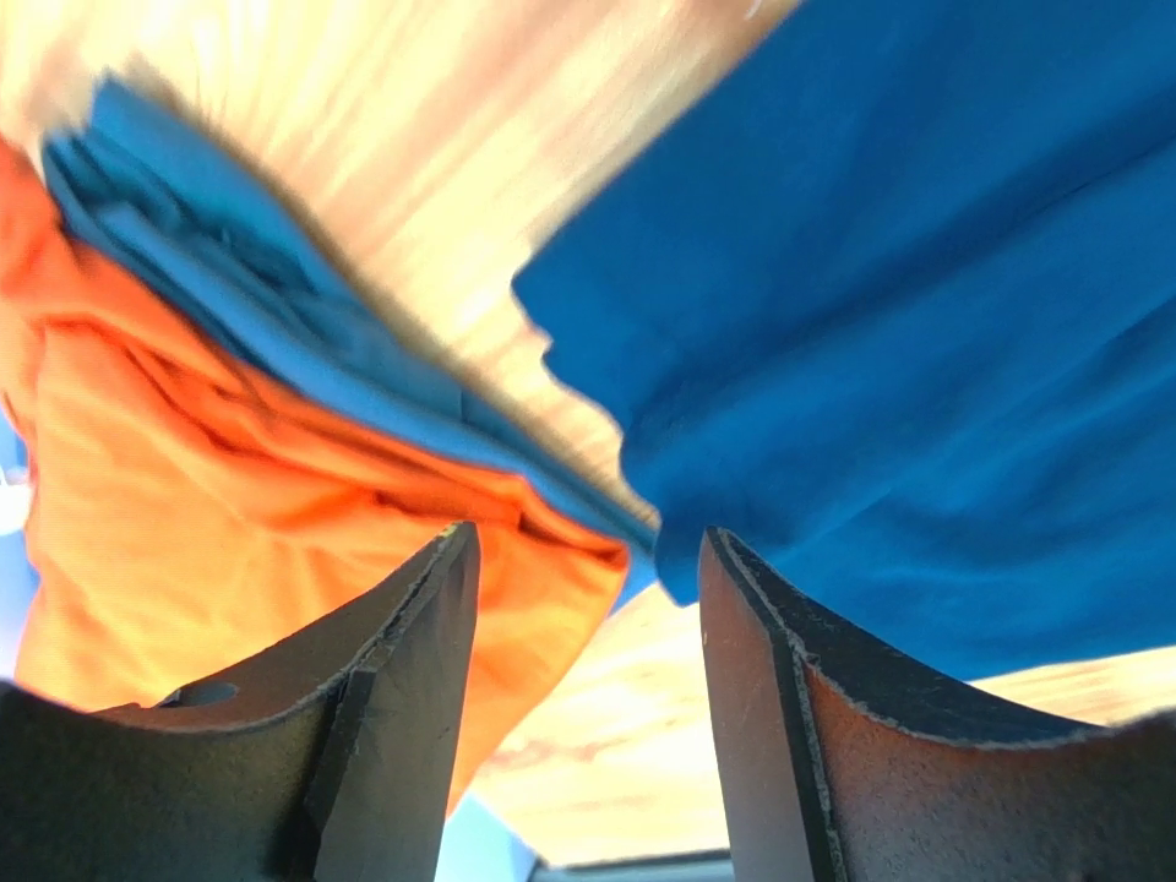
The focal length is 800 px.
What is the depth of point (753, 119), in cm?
18.5
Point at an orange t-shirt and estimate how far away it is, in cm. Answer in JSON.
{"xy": [230, 510], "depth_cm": 24.0}
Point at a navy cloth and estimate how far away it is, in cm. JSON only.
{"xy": [949, 304], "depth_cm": 18.5}
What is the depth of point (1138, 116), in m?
0.16
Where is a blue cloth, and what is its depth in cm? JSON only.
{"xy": [165, 206], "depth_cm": 23.5}
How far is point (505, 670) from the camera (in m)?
0.28
